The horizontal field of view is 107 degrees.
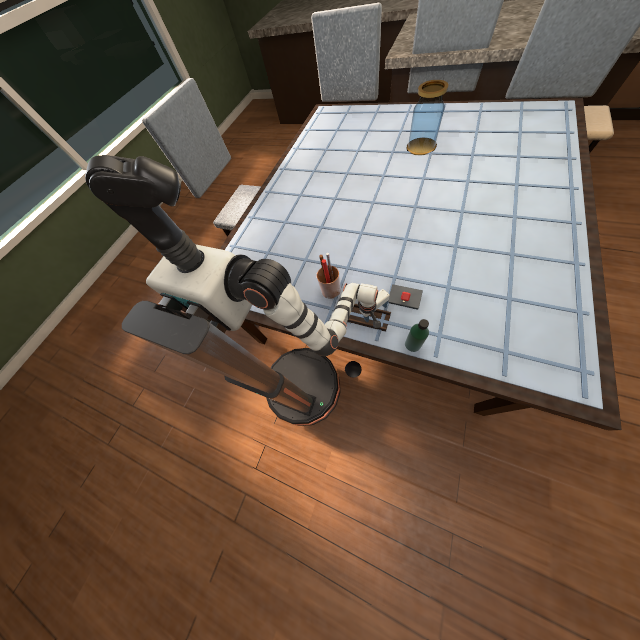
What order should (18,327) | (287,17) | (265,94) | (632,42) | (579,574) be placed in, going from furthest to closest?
(265,94), (287,17), (18,327), (632,42), (579,574)

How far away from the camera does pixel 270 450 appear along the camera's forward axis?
1623 mm

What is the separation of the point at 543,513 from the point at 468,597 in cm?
58.2

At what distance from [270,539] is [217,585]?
368 mm

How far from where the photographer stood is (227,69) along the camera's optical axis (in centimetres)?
362.7

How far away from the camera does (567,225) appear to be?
1.131 m

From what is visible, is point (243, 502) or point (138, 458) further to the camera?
point (138, 458)

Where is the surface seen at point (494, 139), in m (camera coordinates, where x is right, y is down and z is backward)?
(1.103, -1.141, -1.489)

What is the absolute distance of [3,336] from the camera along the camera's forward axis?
2197 mm

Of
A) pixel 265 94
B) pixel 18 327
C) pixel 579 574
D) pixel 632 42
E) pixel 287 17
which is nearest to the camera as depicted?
pixel 579 574

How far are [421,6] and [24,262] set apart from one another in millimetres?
3846

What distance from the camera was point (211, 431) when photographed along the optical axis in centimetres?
174.5

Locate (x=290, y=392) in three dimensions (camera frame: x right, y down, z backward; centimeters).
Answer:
(-13.0, 32.0, -104.1)

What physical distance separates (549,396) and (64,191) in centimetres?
393.9

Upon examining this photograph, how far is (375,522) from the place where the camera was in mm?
1364

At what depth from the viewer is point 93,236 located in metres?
2.627

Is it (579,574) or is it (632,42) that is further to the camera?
(632,42)

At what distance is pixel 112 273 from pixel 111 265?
0.476 ft

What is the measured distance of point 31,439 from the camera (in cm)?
195.8

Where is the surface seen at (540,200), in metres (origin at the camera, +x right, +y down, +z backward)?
(1.144, -0.620, -1.222)

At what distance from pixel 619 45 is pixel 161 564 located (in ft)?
13.617

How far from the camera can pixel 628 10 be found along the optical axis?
1291mm

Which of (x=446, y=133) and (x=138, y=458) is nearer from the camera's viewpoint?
(x=446, y=133)
